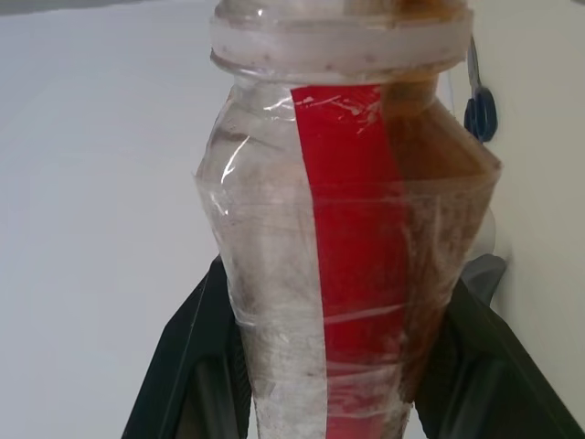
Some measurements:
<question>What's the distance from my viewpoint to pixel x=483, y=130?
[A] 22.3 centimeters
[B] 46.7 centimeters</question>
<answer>[B] 46.7 centimeters</answer>
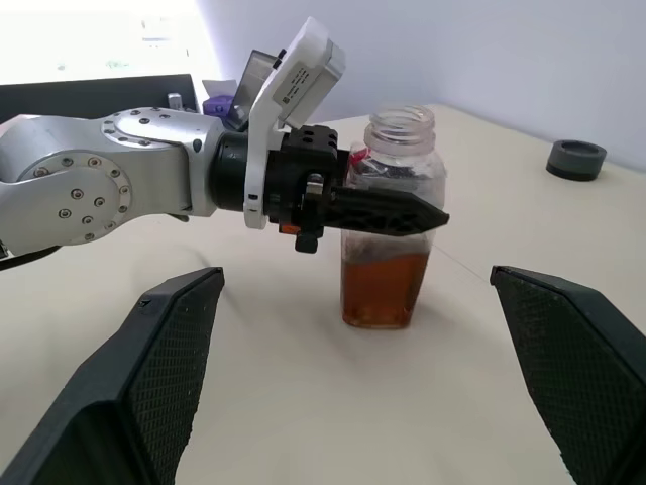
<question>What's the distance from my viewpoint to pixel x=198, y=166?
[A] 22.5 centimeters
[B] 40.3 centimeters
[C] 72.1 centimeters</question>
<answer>[A] 22.5 centimeters</answer>
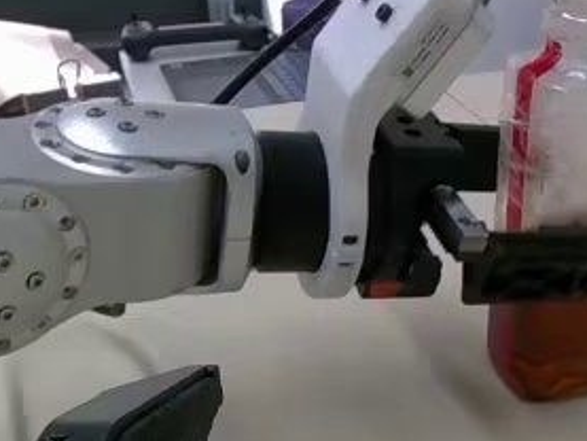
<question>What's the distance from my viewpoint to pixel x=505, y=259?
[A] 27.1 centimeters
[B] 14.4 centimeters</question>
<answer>[A] 27.1 centimeters</answer>
